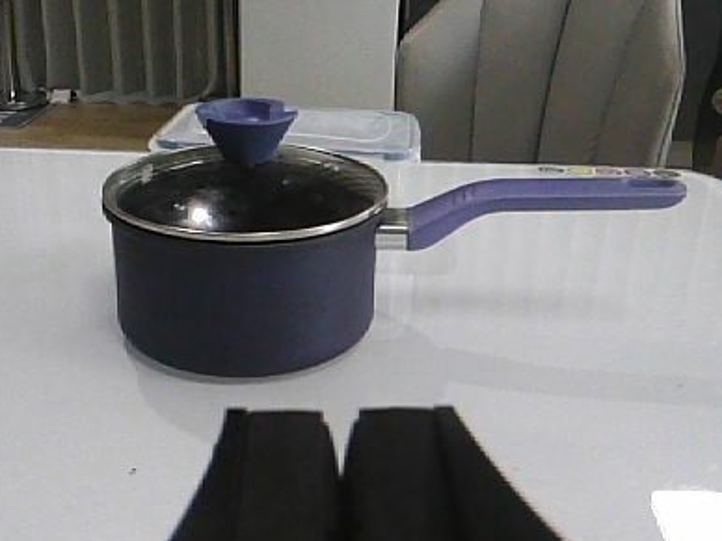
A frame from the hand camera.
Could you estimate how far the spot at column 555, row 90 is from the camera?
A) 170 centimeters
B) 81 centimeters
A
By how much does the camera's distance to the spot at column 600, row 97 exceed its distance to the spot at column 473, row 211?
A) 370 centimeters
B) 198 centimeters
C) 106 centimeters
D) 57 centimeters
C
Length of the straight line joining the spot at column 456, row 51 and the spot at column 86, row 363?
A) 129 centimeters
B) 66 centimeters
A
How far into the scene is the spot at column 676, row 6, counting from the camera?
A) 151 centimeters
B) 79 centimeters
A
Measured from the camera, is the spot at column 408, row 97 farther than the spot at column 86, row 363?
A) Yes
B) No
A
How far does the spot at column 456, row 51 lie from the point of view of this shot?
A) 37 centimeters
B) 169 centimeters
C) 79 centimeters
B
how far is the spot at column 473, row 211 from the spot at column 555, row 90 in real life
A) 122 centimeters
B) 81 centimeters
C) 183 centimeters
A
